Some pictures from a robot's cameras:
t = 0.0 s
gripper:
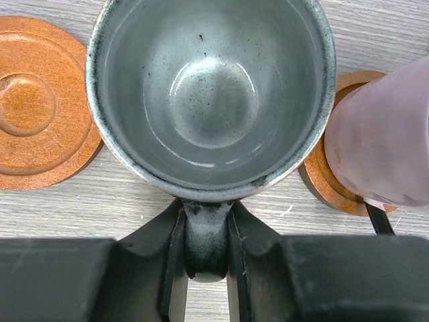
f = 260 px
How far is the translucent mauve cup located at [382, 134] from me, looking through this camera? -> Around 13.1 centimetres.
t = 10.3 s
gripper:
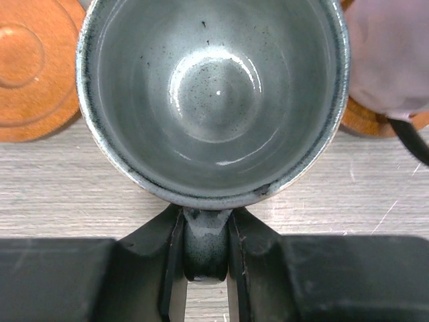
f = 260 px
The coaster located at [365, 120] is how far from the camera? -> Around 17.3 centimetres.
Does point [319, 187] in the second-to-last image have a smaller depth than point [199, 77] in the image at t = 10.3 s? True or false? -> False.
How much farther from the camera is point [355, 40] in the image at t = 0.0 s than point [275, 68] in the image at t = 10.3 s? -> 10.4 centimetres.
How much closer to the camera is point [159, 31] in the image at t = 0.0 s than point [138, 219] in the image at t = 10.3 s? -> 6.9 centimetres.
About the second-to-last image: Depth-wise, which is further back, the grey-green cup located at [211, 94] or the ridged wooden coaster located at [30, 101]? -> The ridged wooden coaster.
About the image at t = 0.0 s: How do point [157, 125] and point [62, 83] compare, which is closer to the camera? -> Point [157, 125].
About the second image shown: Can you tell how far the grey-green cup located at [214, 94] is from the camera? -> Around 11.0 centimetres.
